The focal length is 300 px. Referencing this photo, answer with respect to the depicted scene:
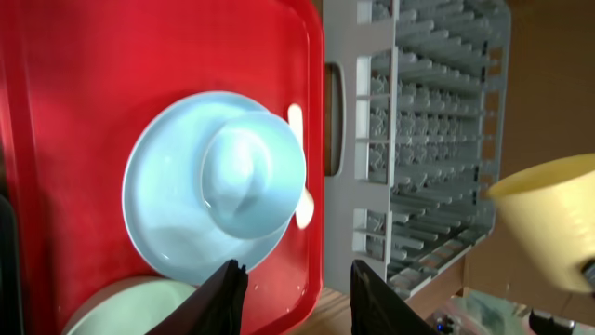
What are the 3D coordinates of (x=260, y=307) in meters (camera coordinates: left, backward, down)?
(0.045, -0.359, 0.166)

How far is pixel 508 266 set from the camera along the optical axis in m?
0.777

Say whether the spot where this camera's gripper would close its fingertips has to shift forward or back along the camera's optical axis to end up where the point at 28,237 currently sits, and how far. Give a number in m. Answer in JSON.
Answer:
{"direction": "forward", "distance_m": 0.106}

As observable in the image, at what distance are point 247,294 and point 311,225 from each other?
11.8 cm

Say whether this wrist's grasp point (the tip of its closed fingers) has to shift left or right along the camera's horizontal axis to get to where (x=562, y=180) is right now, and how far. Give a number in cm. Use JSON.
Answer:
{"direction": "right", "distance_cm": 17.8}

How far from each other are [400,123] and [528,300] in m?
0.628

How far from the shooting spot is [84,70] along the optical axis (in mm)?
223

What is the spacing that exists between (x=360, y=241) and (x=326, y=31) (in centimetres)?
27.2

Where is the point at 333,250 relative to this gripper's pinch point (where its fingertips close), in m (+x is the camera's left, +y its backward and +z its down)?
(-0.049, -0.320, 0.080)

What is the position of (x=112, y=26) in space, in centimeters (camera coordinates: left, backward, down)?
(14.5, -23.3, -11.1)

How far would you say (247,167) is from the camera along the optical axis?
12.77 inches

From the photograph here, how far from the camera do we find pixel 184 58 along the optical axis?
0.895ft

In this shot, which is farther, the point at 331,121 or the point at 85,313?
the point at 331,121

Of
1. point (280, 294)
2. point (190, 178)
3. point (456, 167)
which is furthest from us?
point (456, 167)

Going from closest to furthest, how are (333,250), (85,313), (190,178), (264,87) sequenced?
(85,313)
(190,178)
(264,87)
(333,250)

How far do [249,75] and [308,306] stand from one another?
11.86 inches

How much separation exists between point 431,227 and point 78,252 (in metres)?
0.488

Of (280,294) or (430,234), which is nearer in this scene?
(280,294)

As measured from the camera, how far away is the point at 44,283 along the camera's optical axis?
0.214 metres

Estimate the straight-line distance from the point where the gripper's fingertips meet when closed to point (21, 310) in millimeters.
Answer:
195

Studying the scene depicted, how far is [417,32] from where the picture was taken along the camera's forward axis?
43.1 centimetres

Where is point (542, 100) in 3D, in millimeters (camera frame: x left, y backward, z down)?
(-585, -714, -164)

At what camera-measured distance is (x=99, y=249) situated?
0.785 ft

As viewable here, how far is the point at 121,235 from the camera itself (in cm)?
25.0

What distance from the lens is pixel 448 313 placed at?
224.6 centimetres

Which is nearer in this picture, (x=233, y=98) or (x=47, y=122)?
(x=47, y=122)

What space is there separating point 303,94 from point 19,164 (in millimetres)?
276
